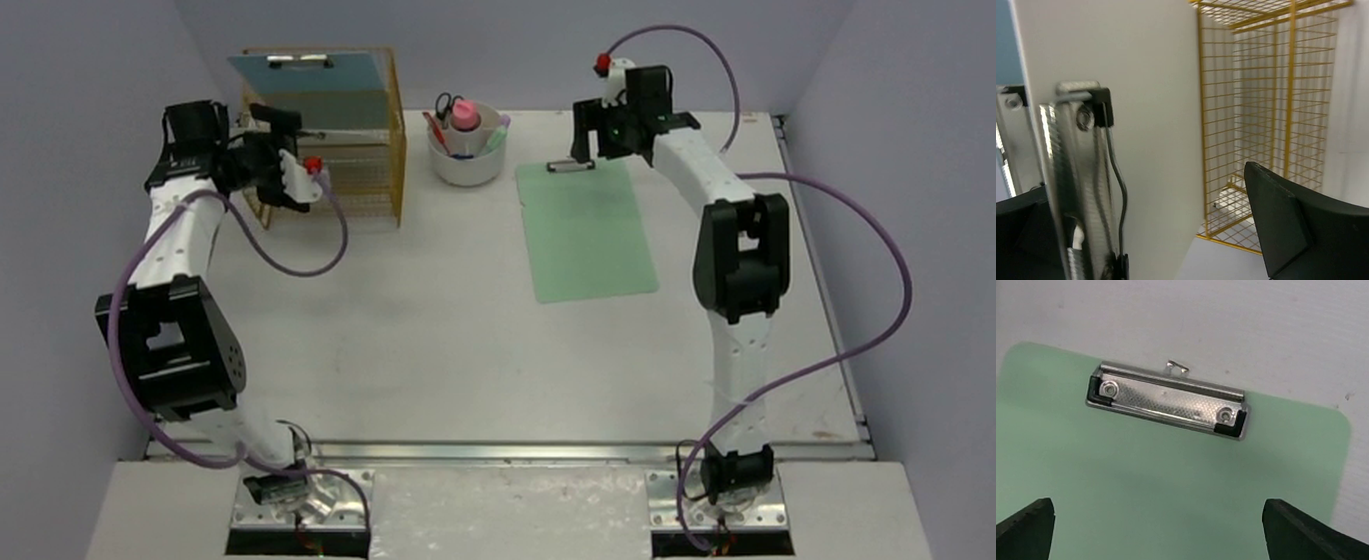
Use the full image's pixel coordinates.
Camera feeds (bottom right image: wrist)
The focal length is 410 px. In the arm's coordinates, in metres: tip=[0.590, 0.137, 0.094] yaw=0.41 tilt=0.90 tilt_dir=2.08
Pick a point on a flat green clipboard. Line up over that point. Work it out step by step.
Flat green clipboard: at (1166, 471)
Going straight down, the gripper lands at: (1178, 493)
Error right in the image ≈ -0.007 m
Error up in the image ≈ 0.014 m
Image right, in the arm's axes = (cos(yaw), sin(yaw)) = (cos(0.41), sin(0.41)) = (0.917, 0.399)
Image up, in the arm's axes = (-sin(yaw), cos(yaw)) = (-0.399, 0.917)
Move = error right * image right + error up * image up = -0.007 * (0.917, 0.399) + 0.014 * (-0.399, 0.917) = (-0.012, 0.010) m
Goal = tip + move = (0.590, 0.137) + (-0.012, 0.010) = (0.578, 0.147) m
Distance to move = sqrt((-0.012)^2 + 0.010^2) = 0.016 m
Lined up to begin with (within 0.02 m)? 0.016 < 0.02, so yes
